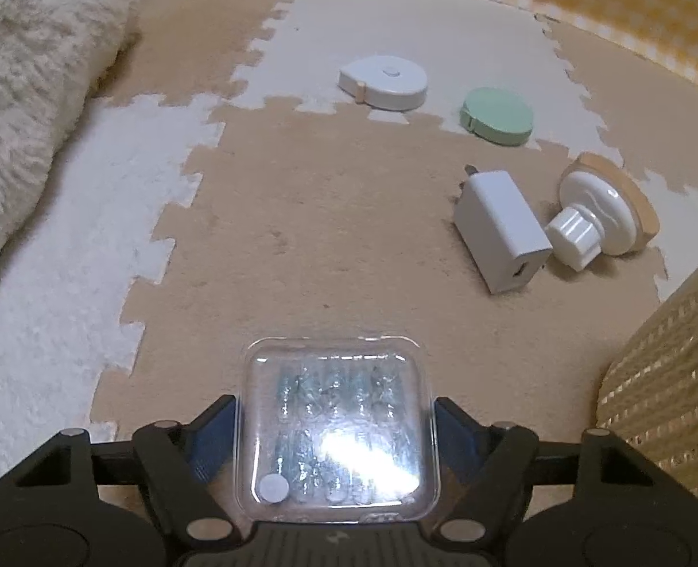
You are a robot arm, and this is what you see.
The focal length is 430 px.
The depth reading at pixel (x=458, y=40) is 339mm.
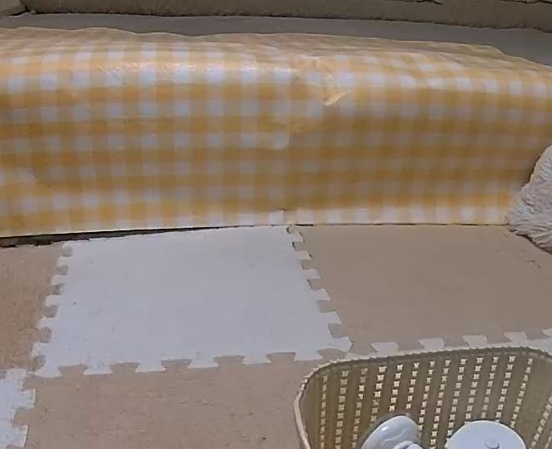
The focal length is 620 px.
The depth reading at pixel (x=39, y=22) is 1577mm.
